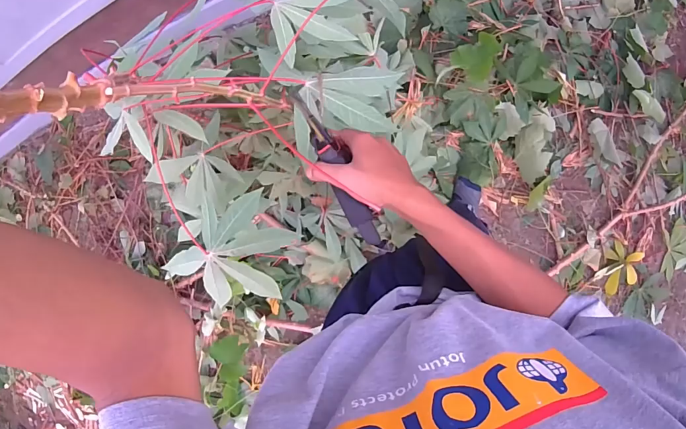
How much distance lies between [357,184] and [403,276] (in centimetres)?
16.4

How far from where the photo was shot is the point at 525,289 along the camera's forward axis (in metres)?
0.361

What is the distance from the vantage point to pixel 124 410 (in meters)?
0.180

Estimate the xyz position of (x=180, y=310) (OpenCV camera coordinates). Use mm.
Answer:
(-103, 61, 239)

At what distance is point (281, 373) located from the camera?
337 mm

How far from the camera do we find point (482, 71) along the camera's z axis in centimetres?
124.6

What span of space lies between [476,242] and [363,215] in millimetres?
120

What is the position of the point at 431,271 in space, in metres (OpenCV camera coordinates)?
(0.095, 0.061, 0.430)

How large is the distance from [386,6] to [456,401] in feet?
1.611

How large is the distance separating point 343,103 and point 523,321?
0.361 metres

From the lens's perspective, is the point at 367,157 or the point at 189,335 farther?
the point at 367,157

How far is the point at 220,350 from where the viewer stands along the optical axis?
4.526ft

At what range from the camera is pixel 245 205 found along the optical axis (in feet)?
2.118

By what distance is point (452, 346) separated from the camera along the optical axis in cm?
28.5

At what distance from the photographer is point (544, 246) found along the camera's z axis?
4.414 feet

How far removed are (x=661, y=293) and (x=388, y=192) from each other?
1.548 m

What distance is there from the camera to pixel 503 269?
1.219 feet

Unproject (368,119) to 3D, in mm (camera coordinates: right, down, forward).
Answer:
(34, -126, 530)

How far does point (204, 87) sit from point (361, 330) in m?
0.284
